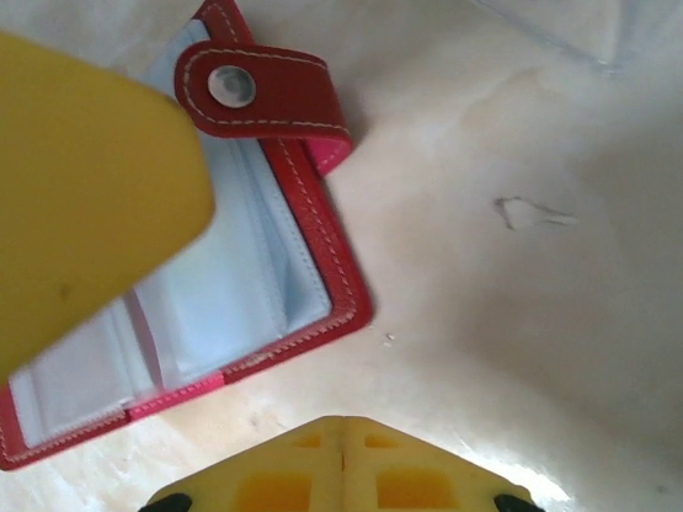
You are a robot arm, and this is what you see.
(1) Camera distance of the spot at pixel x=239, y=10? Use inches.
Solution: The spot at pixel x=239, y=10 sits about 5.7 in away.
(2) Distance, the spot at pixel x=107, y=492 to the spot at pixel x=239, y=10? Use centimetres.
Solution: About 19.1 cm apart.
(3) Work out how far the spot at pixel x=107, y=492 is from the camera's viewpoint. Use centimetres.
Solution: 19.7 cm, roughly.
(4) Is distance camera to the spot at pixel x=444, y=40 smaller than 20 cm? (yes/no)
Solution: yes
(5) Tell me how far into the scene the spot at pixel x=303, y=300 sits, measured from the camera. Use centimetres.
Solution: About 13.0 cm.
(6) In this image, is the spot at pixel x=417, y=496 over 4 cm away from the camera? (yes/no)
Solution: yes
